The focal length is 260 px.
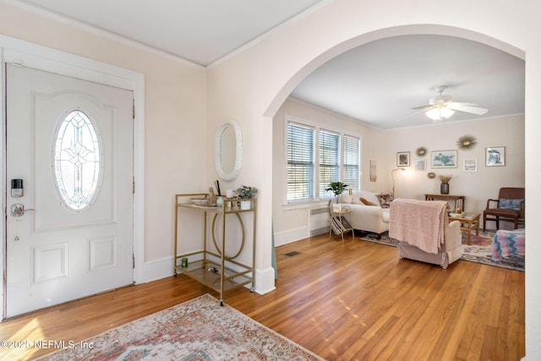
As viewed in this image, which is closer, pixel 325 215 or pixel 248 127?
pixel 248 127

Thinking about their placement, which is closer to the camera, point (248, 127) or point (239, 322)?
point (239, 322)

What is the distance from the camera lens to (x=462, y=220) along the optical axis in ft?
15.9

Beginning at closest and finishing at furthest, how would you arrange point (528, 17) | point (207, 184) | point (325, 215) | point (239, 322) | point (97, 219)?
1. point (528, 17)
2. point (239, 322)
3. point (97, 219)
4. point (207, 184)
5. point (325, 215)

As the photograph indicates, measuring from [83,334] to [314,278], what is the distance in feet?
7.61

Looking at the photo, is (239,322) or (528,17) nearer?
(528,17)

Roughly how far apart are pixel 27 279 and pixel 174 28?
8.92 ft

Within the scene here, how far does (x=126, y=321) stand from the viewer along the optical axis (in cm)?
223

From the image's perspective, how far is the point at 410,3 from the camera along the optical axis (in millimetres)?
1779

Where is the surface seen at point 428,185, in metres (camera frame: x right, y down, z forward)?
(4.37, 0.14, 7.27)

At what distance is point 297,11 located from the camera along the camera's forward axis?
240cm

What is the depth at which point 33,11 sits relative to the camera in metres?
2.35

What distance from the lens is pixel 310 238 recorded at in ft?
17.2

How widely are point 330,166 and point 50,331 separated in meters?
5.27

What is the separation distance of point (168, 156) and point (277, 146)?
210cm

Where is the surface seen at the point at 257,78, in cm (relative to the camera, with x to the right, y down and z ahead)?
(-14, -112, 287)

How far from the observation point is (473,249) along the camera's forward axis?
4500 millimetres

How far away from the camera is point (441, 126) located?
22.9 feet

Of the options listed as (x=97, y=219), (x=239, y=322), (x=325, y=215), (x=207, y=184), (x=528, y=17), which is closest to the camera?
(x=528, y=17)

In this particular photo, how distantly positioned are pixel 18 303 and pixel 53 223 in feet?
2.36

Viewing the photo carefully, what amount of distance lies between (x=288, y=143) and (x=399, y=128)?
4.41 meters

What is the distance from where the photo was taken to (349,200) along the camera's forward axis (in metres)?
5.69

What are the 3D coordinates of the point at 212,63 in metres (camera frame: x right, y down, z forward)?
(-0.76, -1.53, 3.43)
